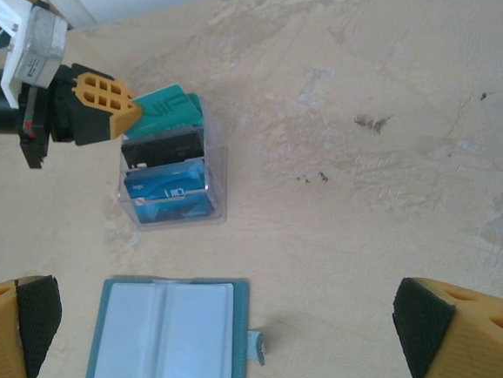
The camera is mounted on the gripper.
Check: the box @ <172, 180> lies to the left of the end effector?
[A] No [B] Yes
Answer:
B
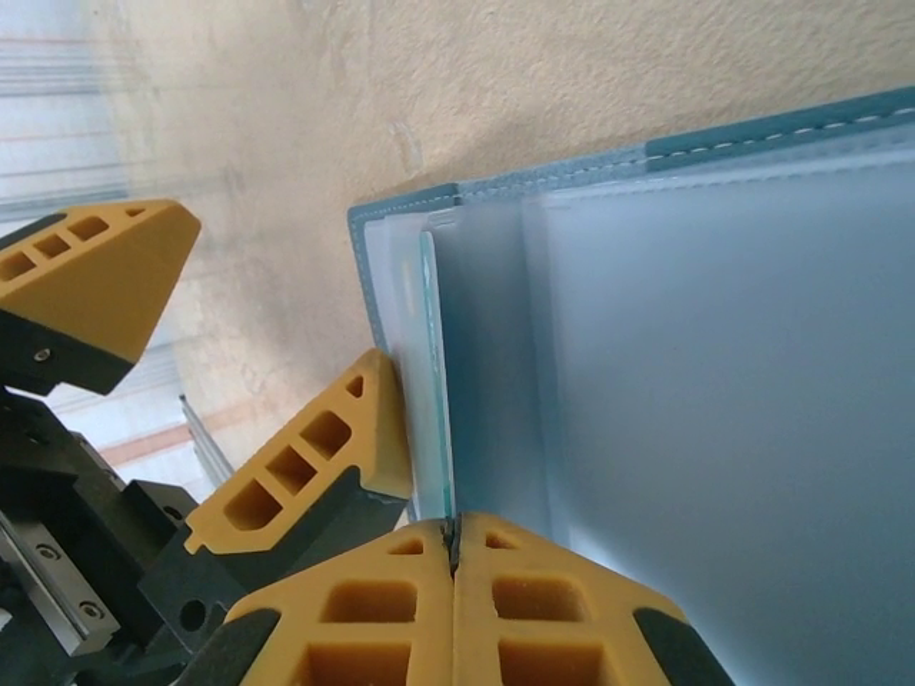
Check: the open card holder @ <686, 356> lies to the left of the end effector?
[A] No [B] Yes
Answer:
A
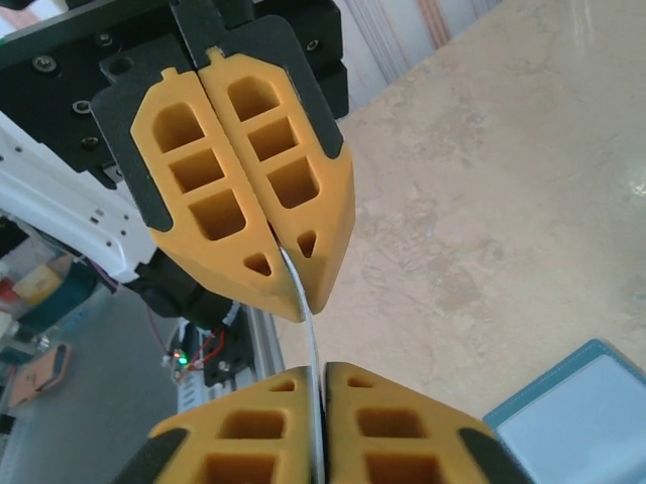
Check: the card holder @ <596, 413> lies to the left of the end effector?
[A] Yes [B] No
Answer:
B
